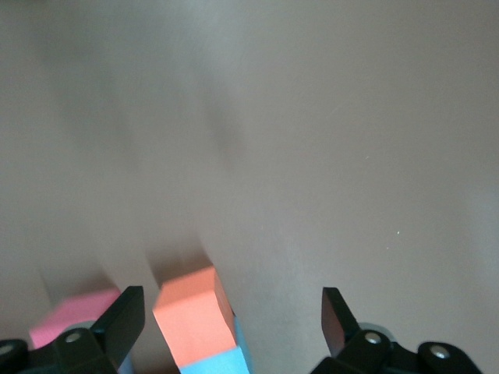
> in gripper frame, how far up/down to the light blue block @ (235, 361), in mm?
103 mm down
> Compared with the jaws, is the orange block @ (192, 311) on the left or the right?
left
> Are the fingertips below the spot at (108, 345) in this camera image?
no
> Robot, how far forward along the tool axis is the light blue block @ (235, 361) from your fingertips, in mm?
100 mm
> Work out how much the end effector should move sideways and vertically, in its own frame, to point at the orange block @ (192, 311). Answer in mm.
42 mm left / 53 mm down
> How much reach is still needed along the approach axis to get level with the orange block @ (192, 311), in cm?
9.6 cm
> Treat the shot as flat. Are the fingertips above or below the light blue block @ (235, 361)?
above
